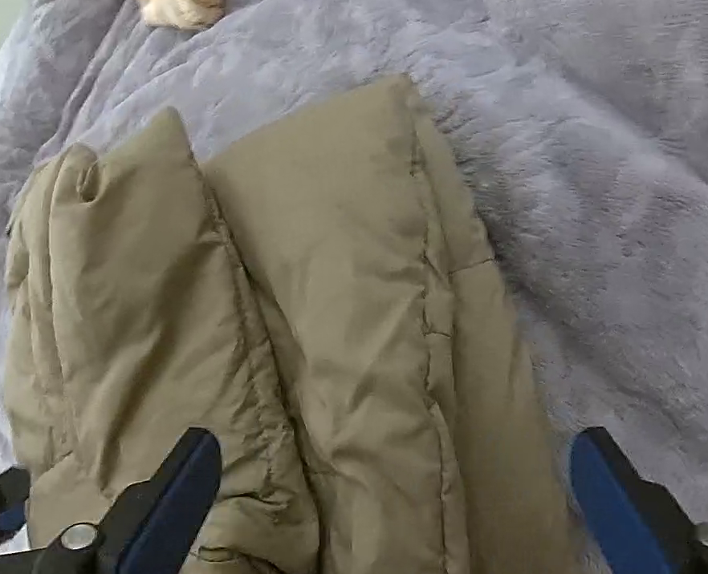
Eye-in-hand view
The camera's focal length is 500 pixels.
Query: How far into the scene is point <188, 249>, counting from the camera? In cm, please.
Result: 14.8 cm
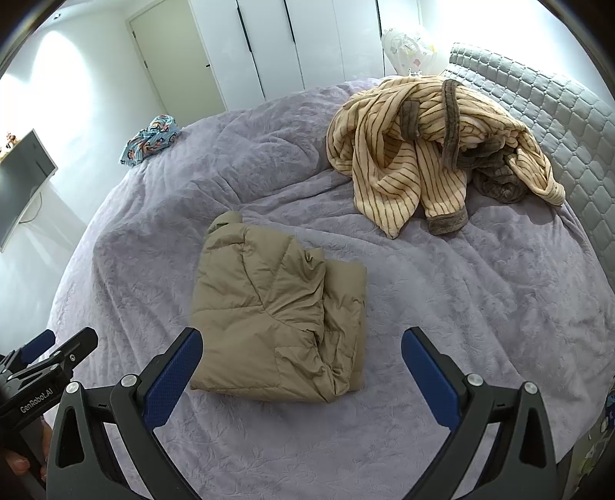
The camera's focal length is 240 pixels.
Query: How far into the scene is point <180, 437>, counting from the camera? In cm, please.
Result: 28.3 cm
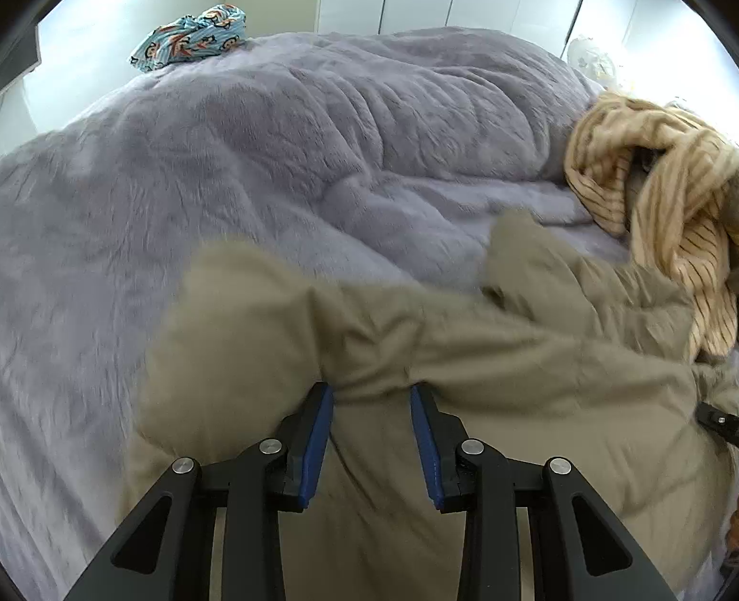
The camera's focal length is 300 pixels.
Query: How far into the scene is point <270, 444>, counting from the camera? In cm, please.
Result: 7.2 cm
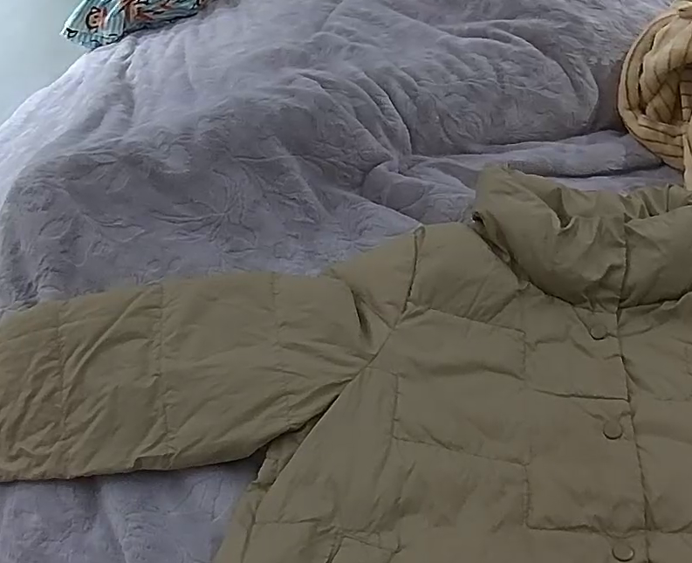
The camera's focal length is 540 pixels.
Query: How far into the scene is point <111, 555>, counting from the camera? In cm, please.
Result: 35.4 cm
